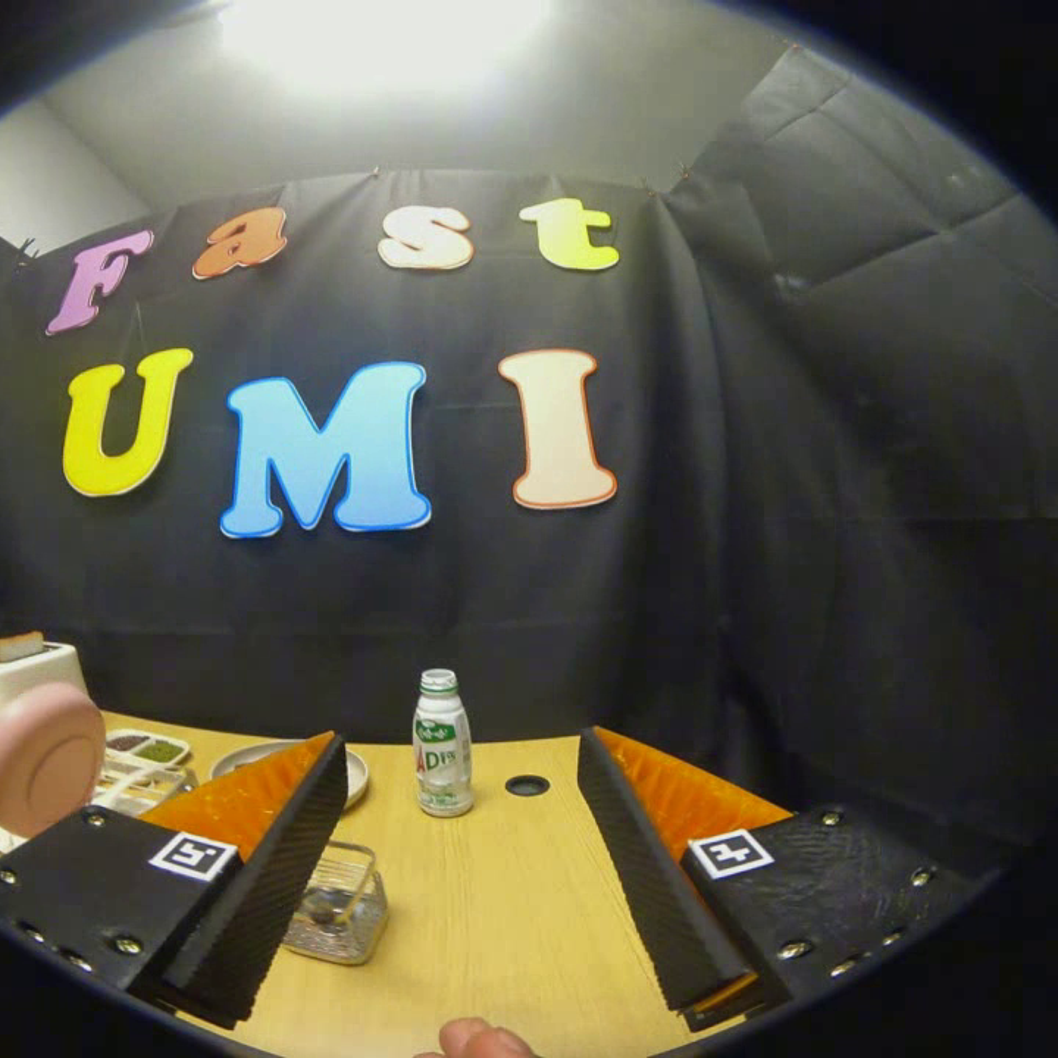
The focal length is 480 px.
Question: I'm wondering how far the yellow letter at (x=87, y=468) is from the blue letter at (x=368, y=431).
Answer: Estimated: 559 mm.

